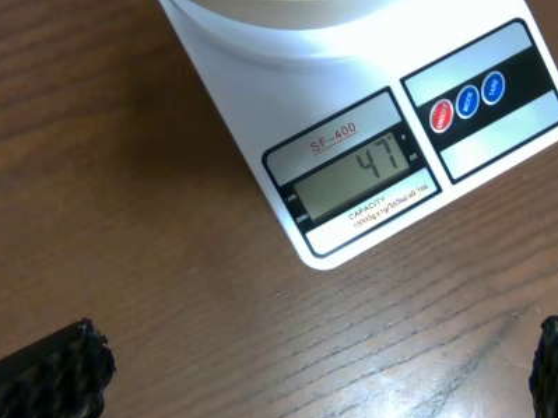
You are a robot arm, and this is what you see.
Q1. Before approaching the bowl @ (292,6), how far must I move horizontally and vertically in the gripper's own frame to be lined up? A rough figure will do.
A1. Move 1 cm to the left and 6 cm up.

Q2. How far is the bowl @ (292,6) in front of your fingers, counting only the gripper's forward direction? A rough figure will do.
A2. Close to 8 cm.

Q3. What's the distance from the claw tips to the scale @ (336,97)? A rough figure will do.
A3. I'd put it at 14 cm.

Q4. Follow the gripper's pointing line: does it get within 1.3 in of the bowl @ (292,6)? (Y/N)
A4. N

